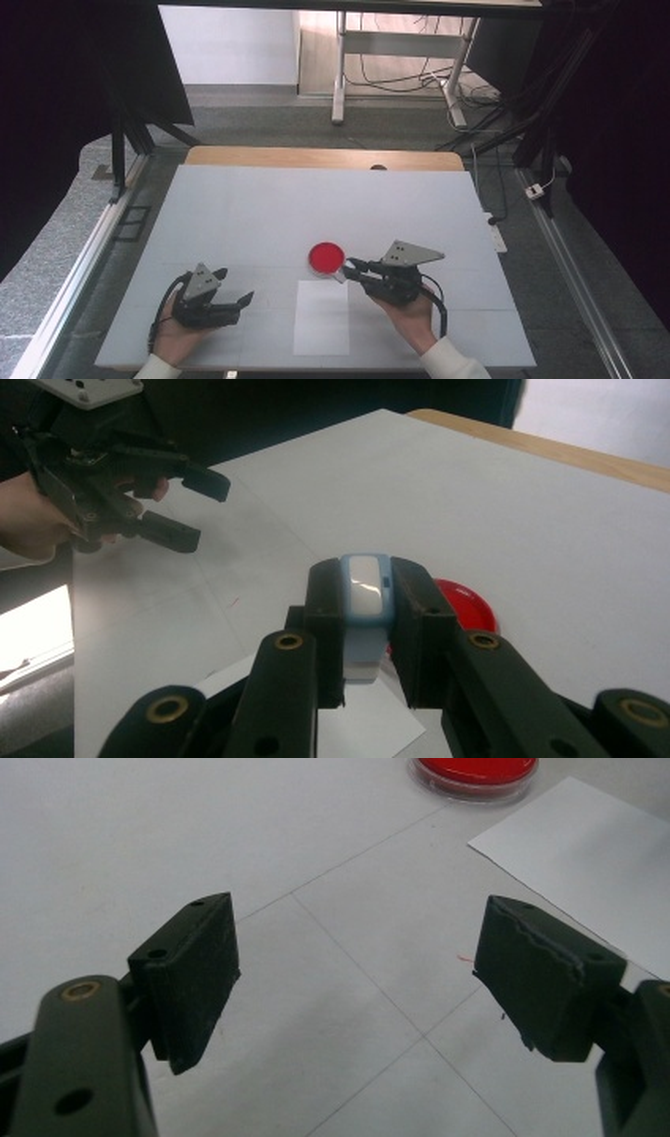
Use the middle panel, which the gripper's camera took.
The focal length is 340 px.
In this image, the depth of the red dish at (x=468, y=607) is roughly 22.6 cm.
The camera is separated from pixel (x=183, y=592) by 29.2 cm.
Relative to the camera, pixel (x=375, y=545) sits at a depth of 30.8 cm.
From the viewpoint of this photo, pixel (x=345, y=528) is 33.4 cm away.
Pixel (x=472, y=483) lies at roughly 37.0 cm from the camera.
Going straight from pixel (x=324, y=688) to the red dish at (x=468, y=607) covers 17.3 cm.
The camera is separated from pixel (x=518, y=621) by 22.9 cm.
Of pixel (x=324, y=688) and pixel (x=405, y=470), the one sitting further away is pixel (x=405, y=470).
